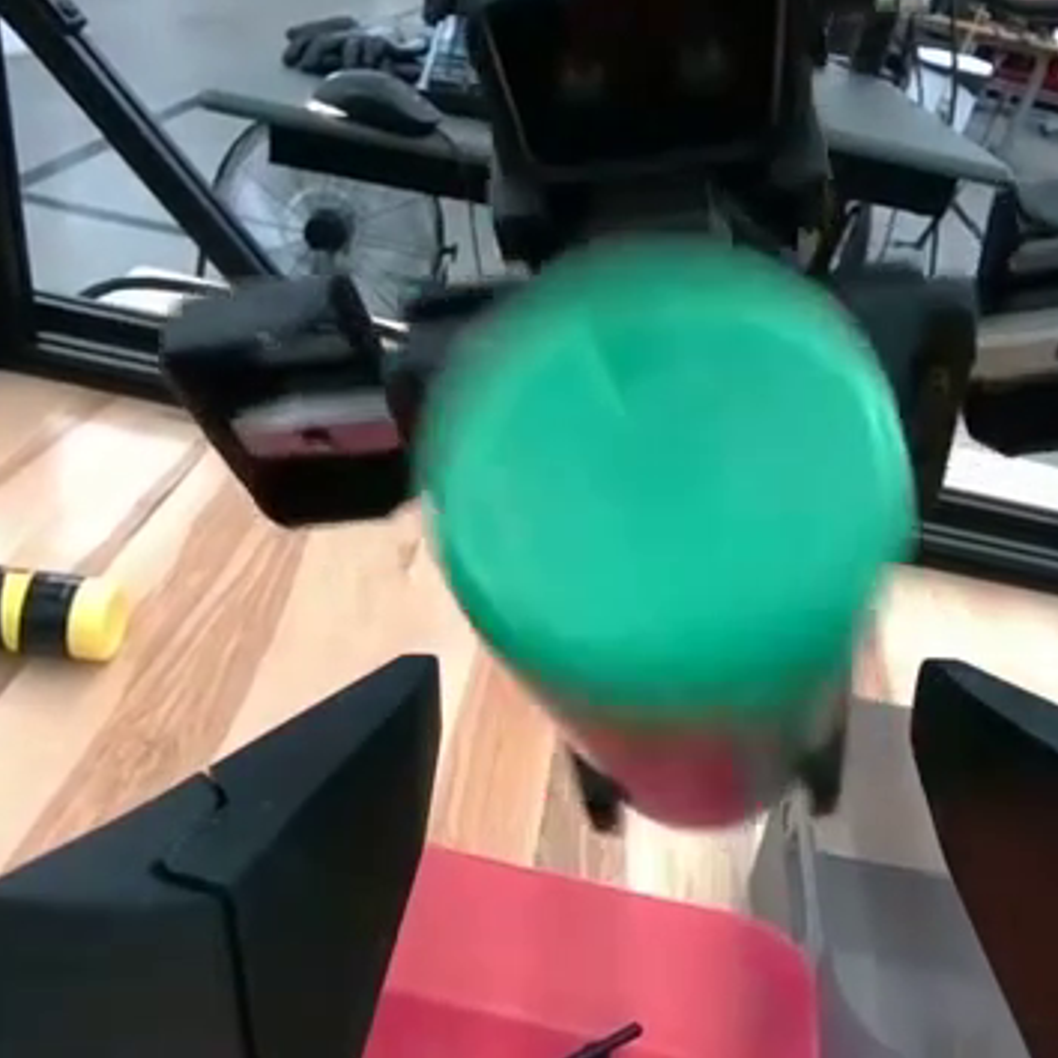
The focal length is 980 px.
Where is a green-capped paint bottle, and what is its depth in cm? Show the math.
Pixel: (664, 449)
Endpoints: (505, 660), (872, 353)
Size in the image = sqrt((872 - 505)^2 + (660 - 353)^2) = 478 px
Actual size: about 3.1 cm
Distance = focal length * actual size / size in the image = 980 * 3.1 / 478 = 6.4 cm
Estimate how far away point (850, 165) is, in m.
0.99
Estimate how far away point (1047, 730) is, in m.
0.08
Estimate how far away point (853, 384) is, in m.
0.06
